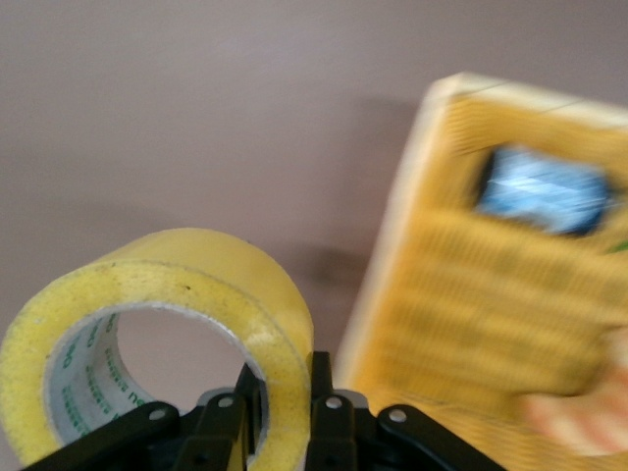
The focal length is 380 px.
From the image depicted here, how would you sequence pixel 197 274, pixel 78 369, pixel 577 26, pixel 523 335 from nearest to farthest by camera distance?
pixel 197 274
pixel 78 369
pixel 577 26
pixel 523 335

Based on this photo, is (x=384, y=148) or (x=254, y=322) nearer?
(x=254, y=322)

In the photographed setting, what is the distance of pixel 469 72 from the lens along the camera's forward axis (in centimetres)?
27.7

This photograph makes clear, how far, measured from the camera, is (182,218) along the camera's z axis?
0.325 m

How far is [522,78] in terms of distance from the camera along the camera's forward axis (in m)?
0.275

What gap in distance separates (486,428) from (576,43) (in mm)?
313

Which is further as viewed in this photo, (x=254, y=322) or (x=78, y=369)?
(x=78, y=369)

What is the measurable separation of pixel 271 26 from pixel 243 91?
52 millimetres

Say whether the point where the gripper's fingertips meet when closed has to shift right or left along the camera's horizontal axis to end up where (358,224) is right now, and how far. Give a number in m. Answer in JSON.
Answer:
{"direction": "right", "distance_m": 0.045}

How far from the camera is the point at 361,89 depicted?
287 millimetres

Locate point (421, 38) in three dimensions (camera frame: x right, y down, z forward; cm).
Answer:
(7.7, -14.5, 27.6)

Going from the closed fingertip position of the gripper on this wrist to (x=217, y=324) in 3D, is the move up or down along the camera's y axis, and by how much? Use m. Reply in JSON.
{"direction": "up", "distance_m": 0.031}

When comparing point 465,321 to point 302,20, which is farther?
point 465,321

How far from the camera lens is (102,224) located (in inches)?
13.16

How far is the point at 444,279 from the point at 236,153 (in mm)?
198

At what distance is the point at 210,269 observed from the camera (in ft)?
0.409

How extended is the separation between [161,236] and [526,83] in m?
0.273

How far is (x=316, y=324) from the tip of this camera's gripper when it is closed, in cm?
16.9

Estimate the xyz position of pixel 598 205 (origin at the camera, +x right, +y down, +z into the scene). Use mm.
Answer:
(180, -20, 241)

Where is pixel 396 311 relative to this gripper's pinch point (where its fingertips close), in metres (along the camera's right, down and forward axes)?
(0.078, 0.003, 0.155)

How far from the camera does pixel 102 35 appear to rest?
0.981 feet

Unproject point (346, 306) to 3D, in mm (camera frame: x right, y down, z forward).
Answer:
(26, 59, 325)

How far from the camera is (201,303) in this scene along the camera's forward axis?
0.123 metres

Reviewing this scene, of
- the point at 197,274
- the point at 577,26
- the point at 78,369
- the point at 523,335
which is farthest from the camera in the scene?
the point at 523,335

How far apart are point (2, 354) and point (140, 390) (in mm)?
69

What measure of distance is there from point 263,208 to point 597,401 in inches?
12.18

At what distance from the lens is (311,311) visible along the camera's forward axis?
12.97 inches
